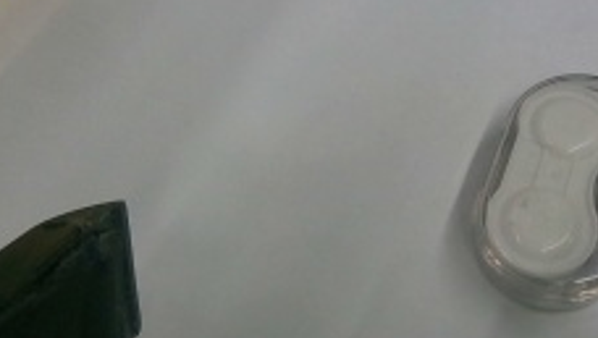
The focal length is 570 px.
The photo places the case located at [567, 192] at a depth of 136 millimeters.
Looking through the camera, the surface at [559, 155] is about 141 millimeters away.
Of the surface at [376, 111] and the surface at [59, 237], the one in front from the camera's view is the surface at [59, 237].
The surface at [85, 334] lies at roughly 75 millimeters from the camera.
